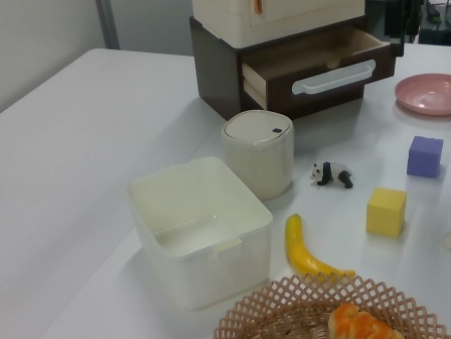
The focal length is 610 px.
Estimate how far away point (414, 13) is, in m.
1.071
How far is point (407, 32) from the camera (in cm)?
109.6
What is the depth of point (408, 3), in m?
0.993
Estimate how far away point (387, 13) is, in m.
0.974
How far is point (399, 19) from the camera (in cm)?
96.9
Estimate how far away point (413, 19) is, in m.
1.077
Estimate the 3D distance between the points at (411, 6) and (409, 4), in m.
0.005
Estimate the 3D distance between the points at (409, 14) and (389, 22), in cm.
4.0
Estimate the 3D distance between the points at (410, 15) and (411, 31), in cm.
10.0
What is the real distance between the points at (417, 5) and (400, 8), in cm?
10.3
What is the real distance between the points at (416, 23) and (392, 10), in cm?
13.1
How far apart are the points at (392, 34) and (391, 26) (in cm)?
2.5
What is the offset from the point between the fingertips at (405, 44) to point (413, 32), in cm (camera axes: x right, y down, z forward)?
2.1, -2.8, 2.6
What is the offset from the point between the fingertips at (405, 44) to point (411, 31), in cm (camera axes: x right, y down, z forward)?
1.7, -3.0, 2.7
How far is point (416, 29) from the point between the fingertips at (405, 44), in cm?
4.5
